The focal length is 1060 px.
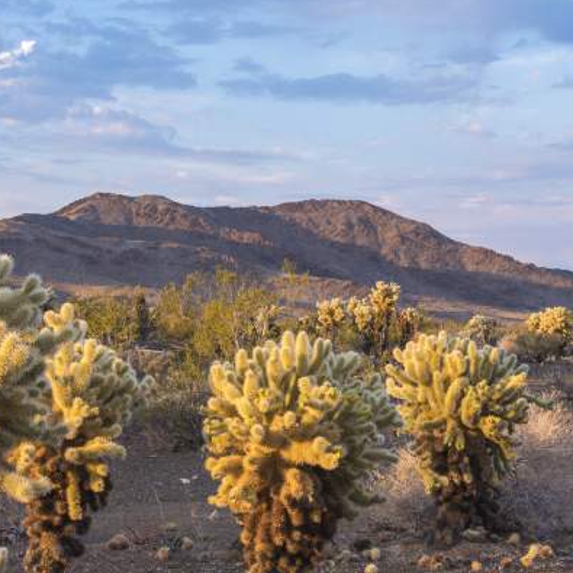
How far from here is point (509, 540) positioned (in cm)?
1114

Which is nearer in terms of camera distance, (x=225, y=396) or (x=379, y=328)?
(x=225, y=396)

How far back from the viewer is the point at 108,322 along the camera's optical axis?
26.1m

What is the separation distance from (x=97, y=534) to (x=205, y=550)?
1521mm

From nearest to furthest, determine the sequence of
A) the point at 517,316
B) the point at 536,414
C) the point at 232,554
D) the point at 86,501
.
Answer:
the point at 86,501 < the point at 232,554 < the point at 536,414 < the point at 517,316

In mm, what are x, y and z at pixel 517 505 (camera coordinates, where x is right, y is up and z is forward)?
(2536, -2411, 11811)

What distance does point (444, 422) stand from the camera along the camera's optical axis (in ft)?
36.2

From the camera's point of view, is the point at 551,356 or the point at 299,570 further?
the point at 551,356

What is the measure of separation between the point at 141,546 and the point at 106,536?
903 millimetres

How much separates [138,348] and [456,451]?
612 inches

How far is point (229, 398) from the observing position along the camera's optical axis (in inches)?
347

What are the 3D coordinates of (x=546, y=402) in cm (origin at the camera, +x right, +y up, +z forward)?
(286, -128, 1183)

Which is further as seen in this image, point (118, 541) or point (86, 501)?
point (118, 541)

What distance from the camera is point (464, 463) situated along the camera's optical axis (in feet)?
35.7

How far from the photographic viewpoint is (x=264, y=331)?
24.6 metres

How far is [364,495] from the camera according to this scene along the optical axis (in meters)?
8.68

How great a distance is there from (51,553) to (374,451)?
2.71m

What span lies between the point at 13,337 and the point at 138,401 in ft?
11.3

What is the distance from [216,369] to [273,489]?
3.82ft

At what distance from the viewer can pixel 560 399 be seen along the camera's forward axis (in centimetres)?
2281

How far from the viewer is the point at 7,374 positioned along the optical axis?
20.5ft

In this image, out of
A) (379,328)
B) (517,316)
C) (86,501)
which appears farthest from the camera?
(517,316)

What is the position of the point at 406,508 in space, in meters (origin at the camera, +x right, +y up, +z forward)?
(1.36, -2.52, 12.14)
